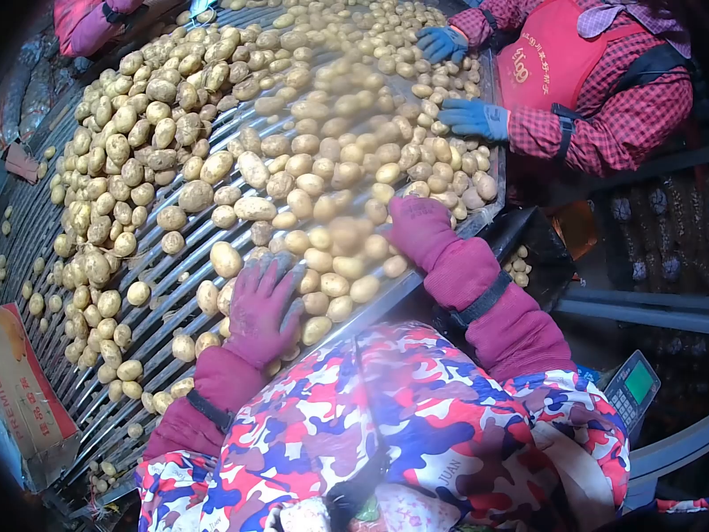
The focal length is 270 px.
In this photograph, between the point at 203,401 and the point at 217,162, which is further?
the point at 217,162

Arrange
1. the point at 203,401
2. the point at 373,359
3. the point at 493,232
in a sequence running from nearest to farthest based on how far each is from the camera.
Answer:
1. the point at 373,359
2. the point at 203,401
3. the point at 493,232

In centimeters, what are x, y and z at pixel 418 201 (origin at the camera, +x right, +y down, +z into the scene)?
(9.5, -9.6, 39.2)

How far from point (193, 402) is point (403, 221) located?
15.60 inches

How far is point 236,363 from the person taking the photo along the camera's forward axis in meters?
0.322

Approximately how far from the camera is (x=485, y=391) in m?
0.164

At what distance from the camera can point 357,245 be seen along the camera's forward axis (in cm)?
44.4

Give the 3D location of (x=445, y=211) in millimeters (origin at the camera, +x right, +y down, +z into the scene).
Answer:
(133, -80, 380)

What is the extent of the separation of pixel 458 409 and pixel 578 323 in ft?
3.871

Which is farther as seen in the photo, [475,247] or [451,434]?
[475,247]

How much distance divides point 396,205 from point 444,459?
0.352 m

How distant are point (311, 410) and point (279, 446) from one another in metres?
0.044

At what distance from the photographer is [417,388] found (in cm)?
17.7

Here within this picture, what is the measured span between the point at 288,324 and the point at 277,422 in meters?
0.187

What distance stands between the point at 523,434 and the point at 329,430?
13.9 cm

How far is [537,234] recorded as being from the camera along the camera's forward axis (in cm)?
69.8

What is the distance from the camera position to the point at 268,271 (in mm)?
374

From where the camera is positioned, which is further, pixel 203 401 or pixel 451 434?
pixel 203 401

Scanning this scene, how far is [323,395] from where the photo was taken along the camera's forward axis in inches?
8.55

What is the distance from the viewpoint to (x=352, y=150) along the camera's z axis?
447 millimetres

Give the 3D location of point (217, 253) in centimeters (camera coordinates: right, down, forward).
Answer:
(-21.5, -2.0, 38.8)

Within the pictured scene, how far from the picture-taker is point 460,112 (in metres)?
0.475

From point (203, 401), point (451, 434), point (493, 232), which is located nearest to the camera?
point (451, 434)
